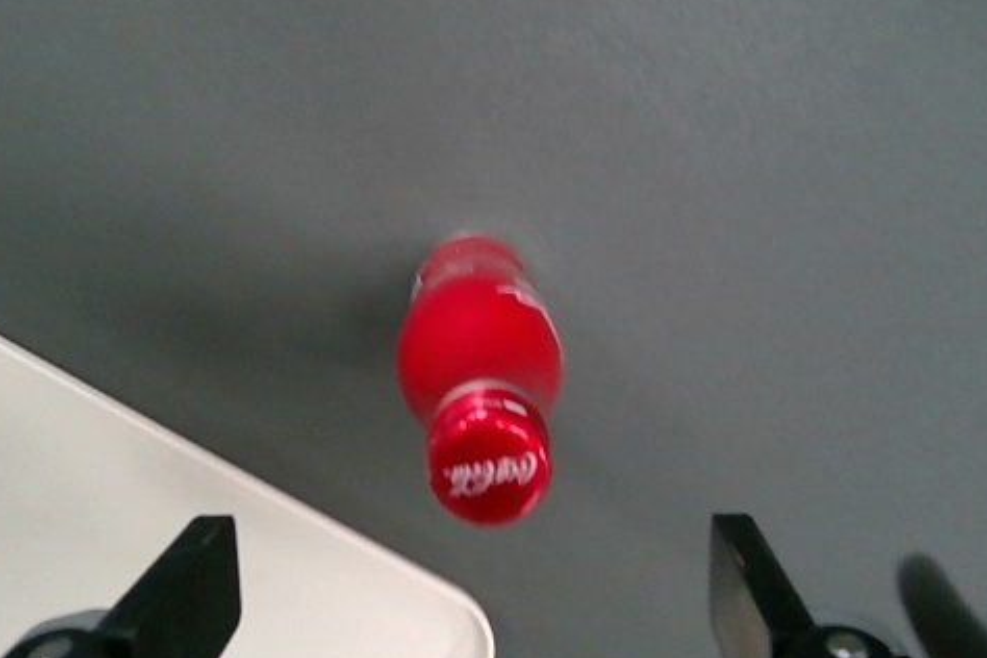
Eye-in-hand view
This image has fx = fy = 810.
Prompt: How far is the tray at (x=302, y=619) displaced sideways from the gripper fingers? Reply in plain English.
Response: About 8.7 cm to the left, I think.

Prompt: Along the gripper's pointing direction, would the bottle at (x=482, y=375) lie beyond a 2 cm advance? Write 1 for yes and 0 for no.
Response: 1

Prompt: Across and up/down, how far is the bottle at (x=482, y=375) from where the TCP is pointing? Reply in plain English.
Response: Shift it 0.1 cm to the right and 1.9 cm up.

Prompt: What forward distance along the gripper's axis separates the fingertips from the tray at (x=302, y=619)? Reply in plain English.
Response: 18.7 cm or so.

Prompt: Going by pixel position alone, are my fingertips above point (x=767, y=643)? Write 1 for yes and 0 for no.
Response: 1.

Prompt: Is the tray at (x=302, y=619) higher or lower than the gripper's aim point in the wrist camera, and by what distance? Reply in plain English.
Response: Estimate: 13.7 cm down.

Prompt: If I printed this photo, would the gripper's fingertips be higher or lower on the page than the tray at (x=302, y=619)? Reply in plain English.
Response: In the photo, the gripper's fingertips appear higher than the tray at (x=302, y=619).

